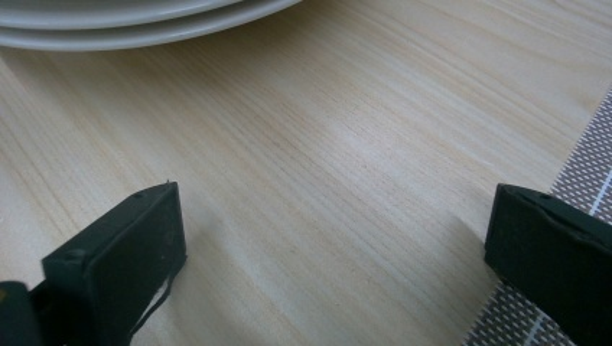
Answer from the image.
* **camera depth of the point at (x=181, y=157) (cm):** 11.2
* **the point at (x=202, y=278) / the point at (x=100, y=94) distance (cm):** 8.8
* **which nearer the point at (x=202, y=278) vs the point at (x=147, y=94):** point at (x=202, y=278)
* **the point at (x=492, y=186) depth from viewpoint (cm):** 10.6
* **distance camera to the point at (x=100, y=94) (cm):** 12.6
